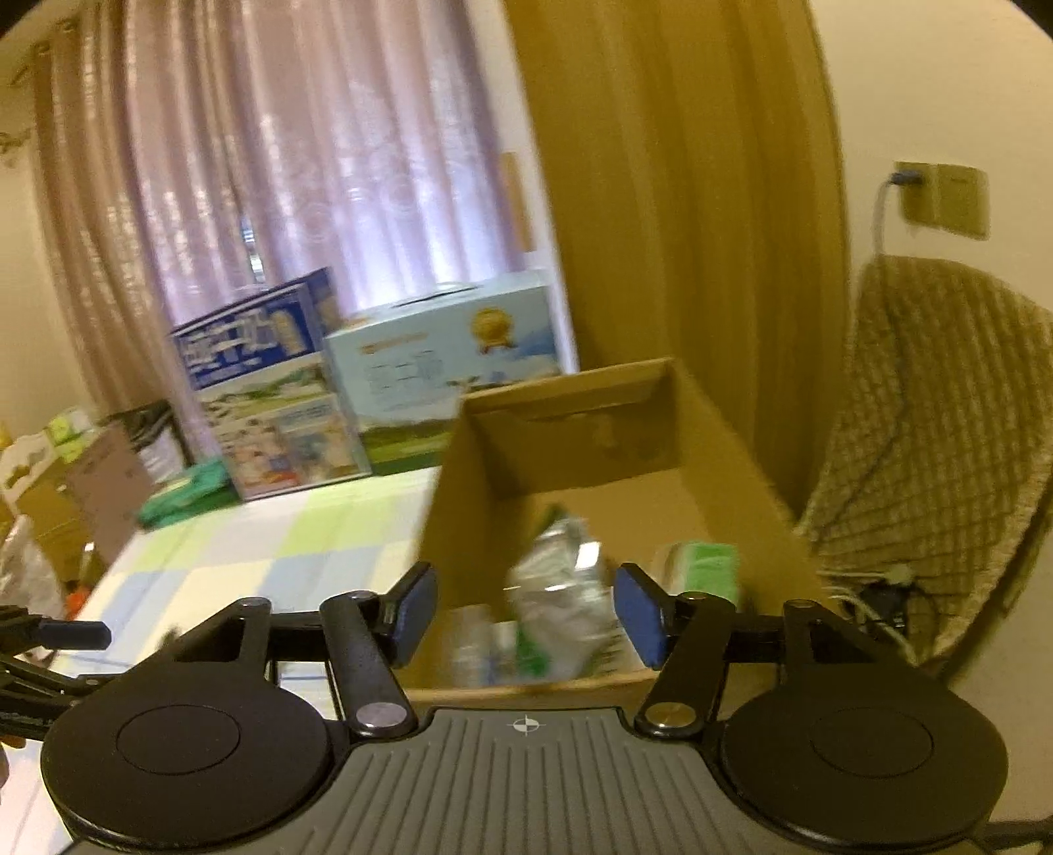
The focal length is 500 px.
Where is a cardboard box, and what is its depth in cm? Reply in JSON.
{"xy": [403, 366], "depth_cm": 55.9}
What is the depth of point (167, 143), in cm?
104.8
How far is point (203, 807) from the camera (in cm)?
3.4
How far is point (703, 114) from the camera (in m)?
0.54
